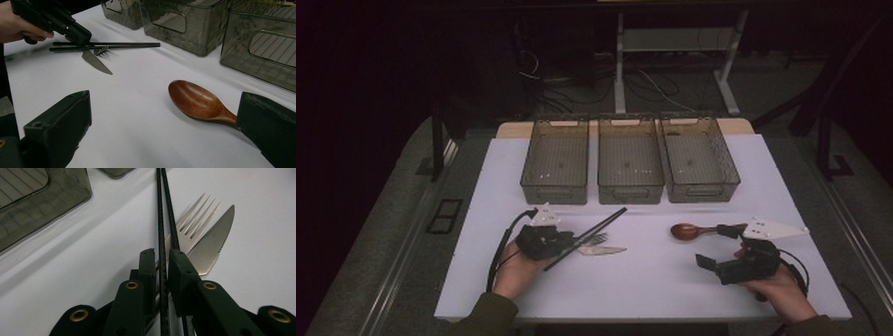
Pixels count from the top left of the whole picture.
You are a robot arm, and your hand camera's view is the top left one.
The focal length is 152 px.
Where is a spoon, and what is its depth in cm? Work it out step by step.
Position in the image: (195, 100)
Edge pixels: (196, 119), (210, 91)
Apparent span = √((210 - 196)² + (119 - 91)²) = 31 px
Real span ≈ 3.5 cm
Depth = focal length × real span / apparent span = 152 × 3.5 / 31 = 17.2 cm
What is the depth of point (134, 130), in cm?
16.9
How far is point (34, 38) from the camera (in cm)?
31.7
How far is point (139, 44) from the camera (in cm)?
29.0
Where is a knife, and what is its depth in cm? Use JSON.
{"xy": [96, 61], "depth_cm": 28.1}
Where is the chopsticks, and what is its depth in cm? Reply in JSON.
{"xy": [105, 44], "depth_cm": 31.5}
